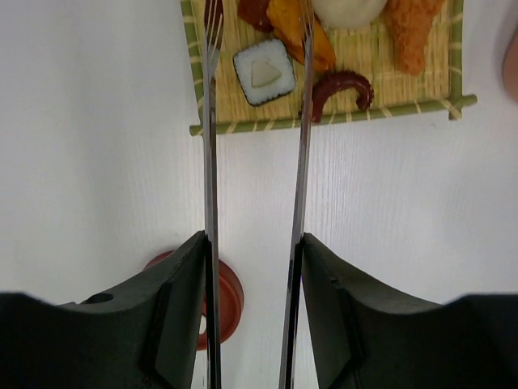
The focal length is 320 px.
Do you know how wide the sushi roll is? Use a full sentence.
The width across the sushi roll works out to 0.041 meters.

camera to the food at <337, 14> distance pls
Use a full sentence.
Seen from the camera, the food at <337, 14> lies at a depth of 0.217 meters.

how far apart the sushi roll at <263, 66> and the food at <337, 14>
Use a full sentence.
The sushi roll at <263, 66> and the food at <337, 14> are 0.062 meters apart.

